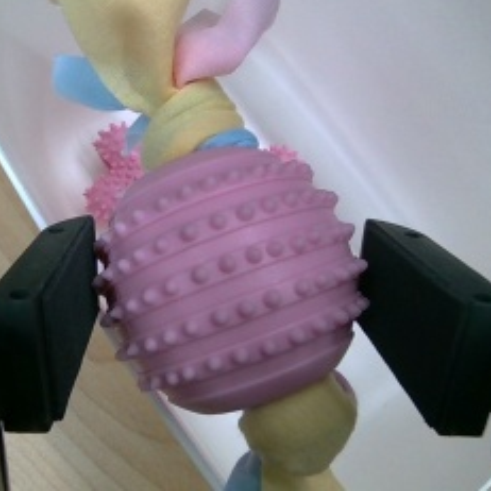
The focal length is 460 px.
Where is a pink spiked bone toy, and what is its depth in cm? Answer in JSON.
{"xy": [226, 281], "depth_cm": 8.0}
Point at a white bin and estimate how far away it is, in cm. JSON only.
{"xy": [449, 92], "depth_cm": 20.6}
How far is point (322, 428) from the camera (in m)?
0.084
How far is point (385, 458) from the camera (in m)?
0.224
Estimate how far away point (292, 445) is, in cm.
8.4
